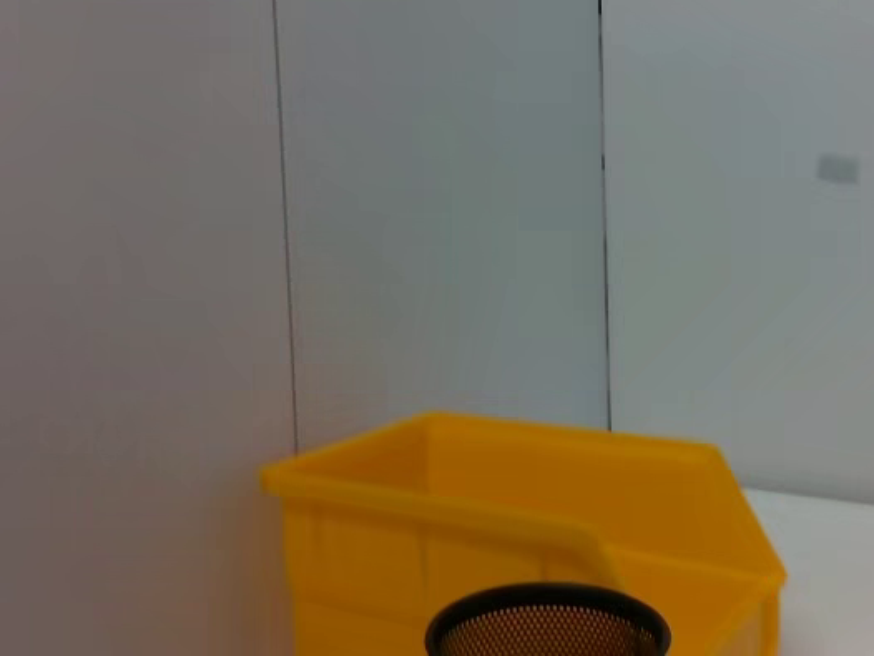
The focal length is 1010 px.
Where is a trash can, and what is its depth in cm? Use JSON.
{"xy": [549, 628], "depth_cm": 38.1}
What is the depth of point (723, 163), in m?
0.833
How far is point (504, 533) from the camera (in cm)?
42.4
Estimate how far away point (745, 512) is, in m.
0.500
